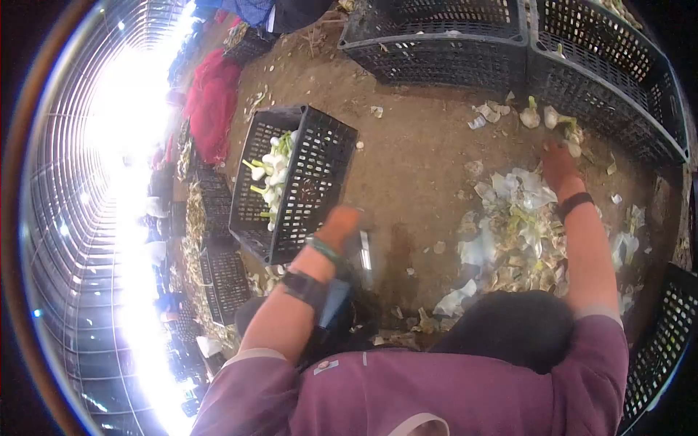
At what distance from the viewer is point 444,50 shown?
1.152ft

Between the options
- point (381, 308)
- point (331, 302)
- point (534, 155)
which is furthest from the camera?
point (381, 308)

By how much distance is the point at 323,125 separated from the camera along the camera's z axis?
21.68 inches

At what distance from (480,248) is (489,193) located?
135mm

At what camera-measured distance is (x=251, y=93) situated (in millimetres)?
1106

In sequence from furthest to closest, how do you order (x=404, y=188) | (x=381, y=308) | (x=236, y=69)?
(x=236, y=69) → (x=381, y=308) → (x=404, y=188)

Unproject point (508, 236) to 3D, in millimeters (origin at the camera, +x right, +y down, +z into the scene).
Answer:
(314, 30, 428)

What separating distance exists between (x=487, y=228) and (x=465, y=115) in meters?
0.293

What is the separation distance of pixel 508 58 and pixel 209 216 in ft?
4.560

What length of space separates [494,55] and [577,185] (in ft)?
0.958

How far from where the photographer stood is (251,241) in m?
0.637

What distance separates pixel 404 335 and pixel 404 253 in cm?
24.5

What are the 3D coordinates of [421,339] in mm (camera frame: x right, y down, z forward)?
(151, 327, 550)

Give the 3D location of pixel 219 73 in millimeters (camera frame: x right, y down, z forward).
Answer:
(-1269, -1271, 1265)

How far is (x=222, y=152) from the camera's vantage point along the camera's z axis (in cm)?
134.6

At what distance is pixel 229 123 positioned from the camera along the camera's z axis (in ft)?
4.268

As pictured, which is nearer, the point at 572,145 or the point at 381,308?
the point at 572,145

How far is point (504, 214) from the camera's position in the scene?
17.59 inches

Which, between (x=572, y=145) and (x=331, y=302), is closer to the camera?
(x=331, y=302)

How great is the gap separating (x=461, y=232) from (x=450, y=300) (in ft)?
0.574

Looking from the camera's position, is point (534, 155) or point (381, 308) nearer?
point (534, 155)

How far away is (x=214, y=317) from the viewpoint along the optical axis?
1117 mm

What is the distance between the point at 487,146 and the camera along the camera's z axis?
467mm
